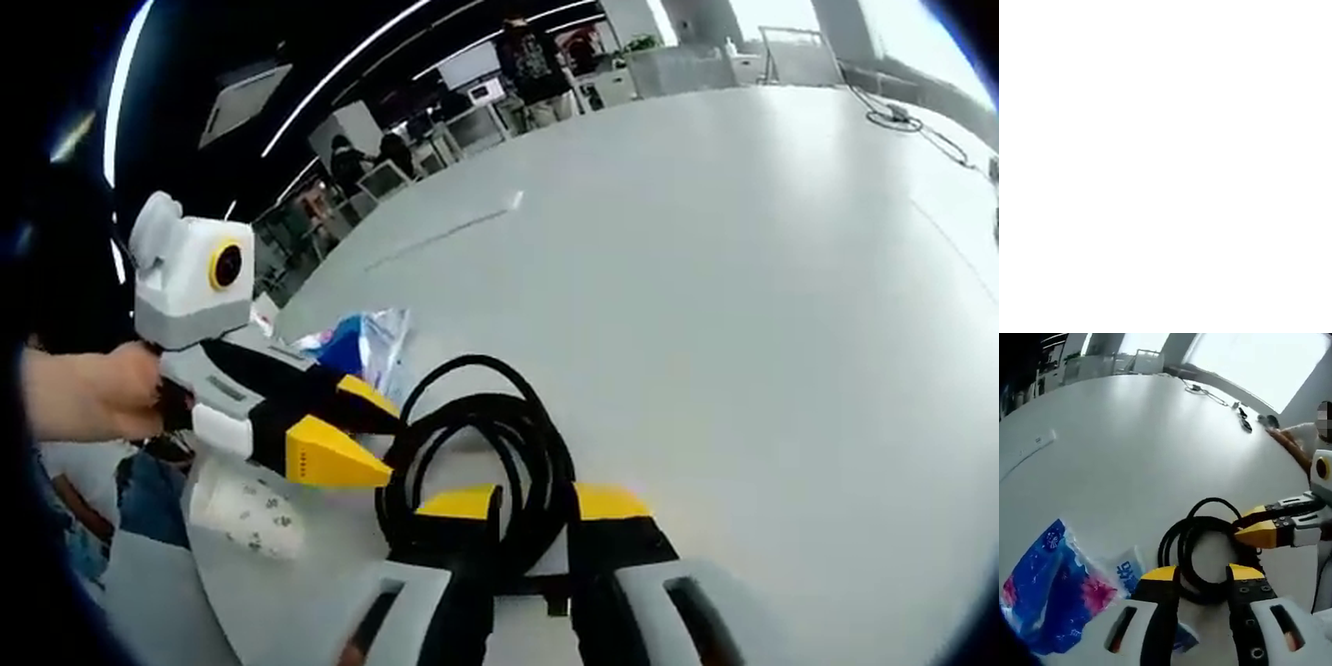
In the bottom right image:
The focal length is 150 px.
The camera depth at the white table located at (1136,451) is 9.0 inches.
Of point (1124,512) and point (1151,394), the one nearer the lens is point (1124,512).
From the lens, point (1233,539) is about 6.7 inches away.
From the look of it, point (1101,457) is 8.0 inches from the camera.
Taking depth into account, the white table located at (1136,451) and point (1233,539) are 7.7 inches apart.
